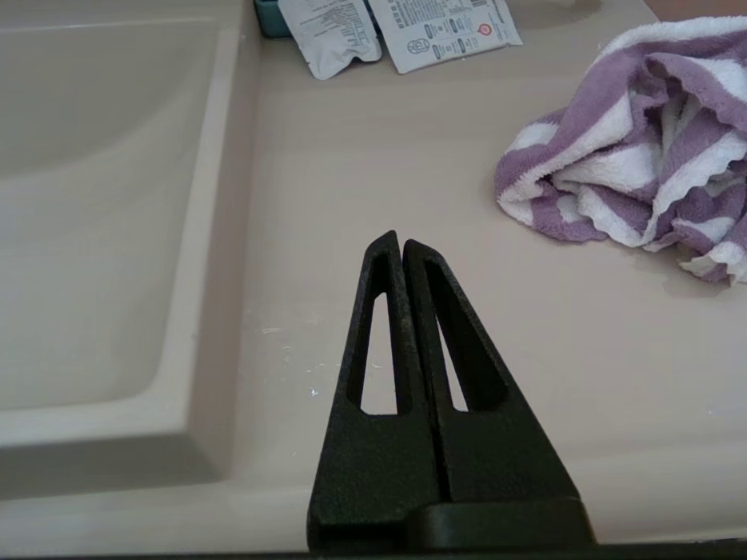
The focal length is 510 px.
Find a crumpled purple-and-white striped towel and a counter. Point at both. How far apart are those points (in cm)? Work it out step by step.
Crumpled purple-and-white striped towel: at (685, 152), depth ≈ 27.8 cm
Counter: at (366, 184), depth ≈ 33.5 cm
Offset in the image plane ≈ 17.8 cm
Depth offset = 33.5 − 27.8 = 5.7 cm
Total distance = √(offset in the image plane² + depth offset²) = √(17.8² + 5.7²) = 18.7 cm
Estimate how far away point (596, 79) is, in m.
0.283
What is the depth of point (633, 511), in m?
0.218
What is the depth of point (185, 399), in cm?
19.7
